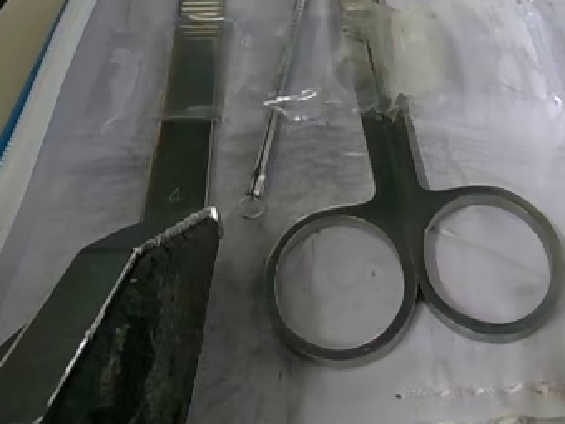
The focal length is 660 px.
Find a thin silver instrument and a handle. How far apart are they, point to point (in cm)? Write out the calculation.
Thin silver instrument: pixel (251, 207), depth ~ 10.8 cm
Handle: pixel (361, 215), depth ~ 10.7 cm
Difference in the image plane ~ 1.8 cm
Depth difference = 10.8 - 10.7 = 0.1 cm
Straight-line distance = sqrt(difference in the image plane**2 + depth difference**2) = sqrt(1.8**2 + 0.1**2) = 1.8 cm
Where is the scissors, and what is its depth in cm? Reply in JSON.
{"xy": [402, 212], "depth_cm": 10.7}
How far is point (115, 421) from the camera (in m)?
0.06
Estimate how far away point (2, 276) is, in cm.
9.2
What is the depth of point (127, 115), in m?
0.12
